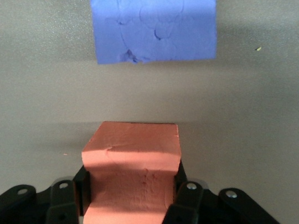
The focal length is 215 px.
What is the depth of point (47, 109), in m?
0.177
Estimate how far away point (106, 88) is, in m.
0.172
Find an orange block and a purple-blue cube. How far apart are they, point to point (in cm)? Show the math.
Orange block: pixel (132, 160), depth ≈ 13.3 cm
Purple-blue cube: pixel (152, 11), depth ≈ 10.4 cm
Difference across the image ≈ 8.3 cm
Depth difference = 13.3 - 10.4 = 2.9 cm
Straight-line distance = √(difference across the image² + depth difference²) = √(8.3² + 2.9²) = 8.8 cm
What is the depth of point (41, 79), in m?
0.170
